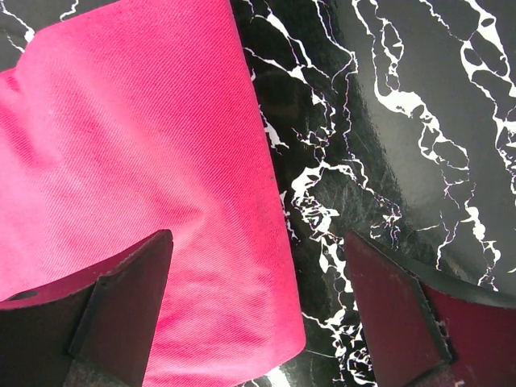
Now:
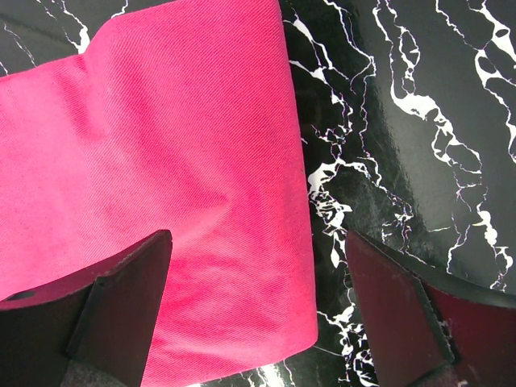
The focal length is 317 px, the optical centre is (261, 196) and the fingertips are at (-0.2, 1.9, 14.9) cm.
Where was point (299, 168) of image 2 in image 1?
[269, 175]
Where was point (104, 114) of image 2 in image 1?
[50, 139]
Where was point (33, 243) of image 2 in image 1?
out of view
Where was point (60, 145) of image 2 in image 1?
[5, 177]
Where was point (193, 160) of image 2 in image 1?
[158, 175]
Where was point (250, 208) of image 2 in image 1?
[224, 223]
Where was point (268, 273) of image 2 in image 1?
[248, 288]
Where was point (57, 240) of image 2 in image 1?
[18, 281]
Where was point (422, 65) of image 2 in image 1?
[406, 60]
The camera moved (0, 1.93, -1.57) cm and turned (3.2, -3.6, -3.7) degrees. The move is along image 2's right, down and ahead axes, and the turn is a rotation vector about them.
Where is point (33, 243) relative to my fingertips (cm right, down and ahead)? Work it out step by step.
In image 1: out of view, so can't triangulate
Depth: about 23.3 cm
Right of the camera: about -17.0 cm
Down from the camera: about 3.5 cm
Offset = (right, down, depth) - fingertips = (-17.0, 3.5, 23.3) - (-0.2, 1.9, 14.9) = (-16.8, 1.6, 8.4) cm
Between the fingers? no
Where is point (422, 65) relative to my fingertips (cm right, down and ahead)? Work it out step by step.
In image 1: (406, 60)
Lens distortion: small
Without the rotation = (406, 60) rotated by (-3.2, 3.6, 3.7) degrees = (435, 87)
Parallax in y = 87 - 65 = 22 px
Pixels from centre = 87 - 196 = -109 px
Depth = (focal length * move down - pixels from centre * move ahead) / parallax = (317 * 1.93 - (-109) * (-1.57)) / 22 = (611.81 - 171.13) / 22 = 440.68 / 22 = 20.0 cm
Right of the camera: about 10.3 cm
Down from the camera: about -8.4 cm
Offset = (right, down, depth) - fingertips = (10.3, -8.4, 20.0) - (-0.2, 1.9, 14.9) = (10.5, -10.3, 5.1) cm
Between the fingers? no
